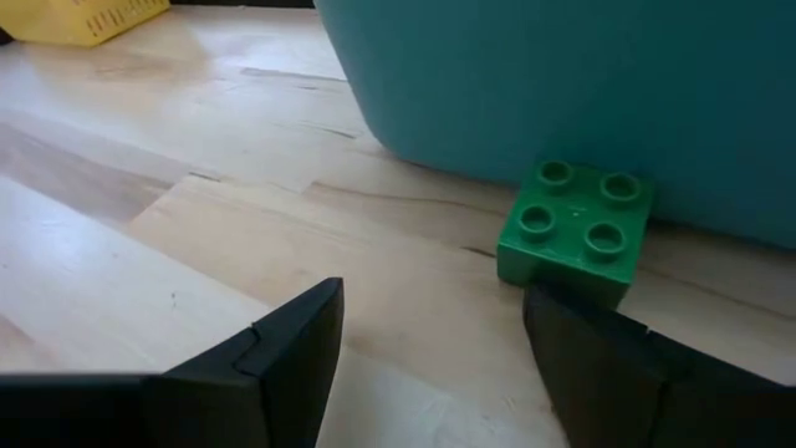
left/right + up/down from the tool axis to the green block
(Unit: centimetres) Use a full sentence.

The lateral and vertical move bringing the gripper in line with the green block is 3.4cm to the right and 1.9cm up.

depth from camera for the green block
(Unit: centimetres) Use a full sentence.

The camera depth at the green block is 10.1cm.

